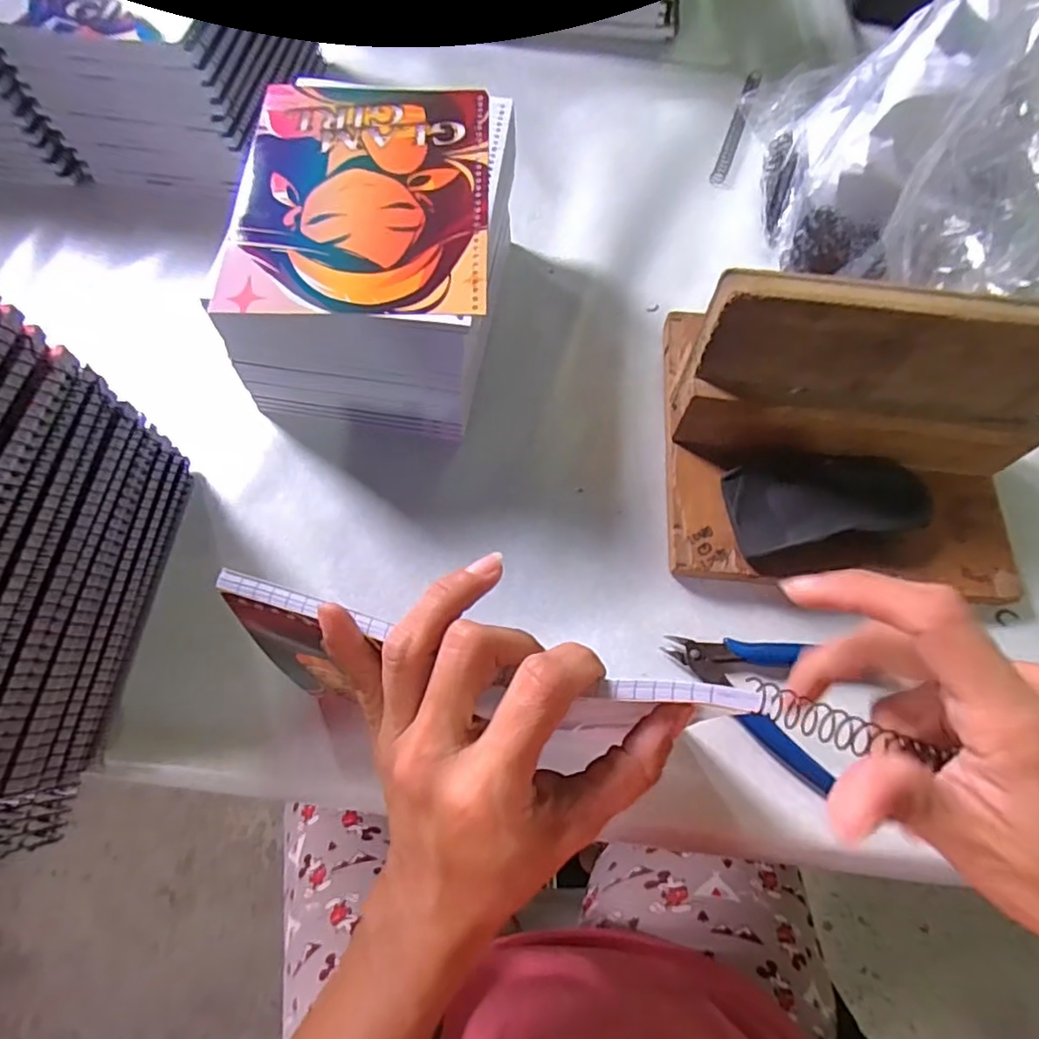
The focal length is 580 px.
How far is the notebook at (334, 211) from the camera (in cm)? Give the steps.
Endpoints: (234, 202), (489, 202)
Physical span ~ 15.3 cm
Apparent span = 489 - 234 = 255 px
Depth = focal length * physical span / apparent span = 580 * 15.3 / 255 = 34.8 cm
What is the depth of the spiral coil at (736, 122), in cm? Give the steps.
Endpoints: (757, 74), (716, 186)
Physical span ~ 11.1 cm
Apparent span = sqrt((757 - 716)**2 + (186 - 74)**2) = 119 px
Depth = focal length * physical span / apparent span = 580 * 11.1 / 119 = 54.1 cm
